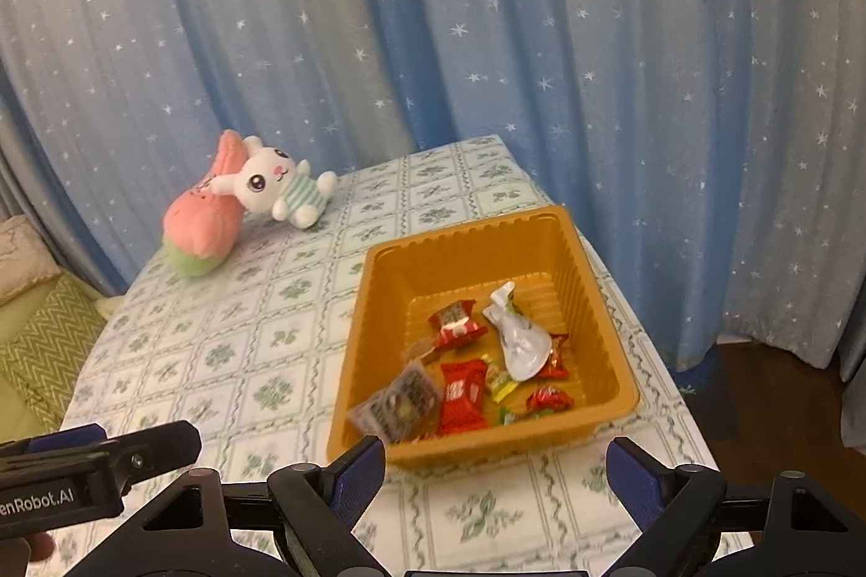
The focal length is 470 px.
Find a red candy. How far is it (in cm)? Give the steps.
Position in the image: (464, 379)
Opposite edges: (443, 396), (483, 397)
Size in pixels = sqrt((483 - 443)^2 + (397 - 396)^2) = 40 px
Physical size ≈ 3.1 cm
Distance from the camera = focal length * physical size / size in pixels = 470 * 3.1 / 40 = 36.4 cm
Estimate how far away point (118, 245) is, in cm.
114.0
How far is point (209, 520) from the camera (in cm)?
6.4
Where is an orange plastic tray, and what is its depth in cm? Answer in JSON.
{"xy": [415, 275], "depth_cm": 49.7}
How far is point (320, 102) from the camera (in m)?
0.848
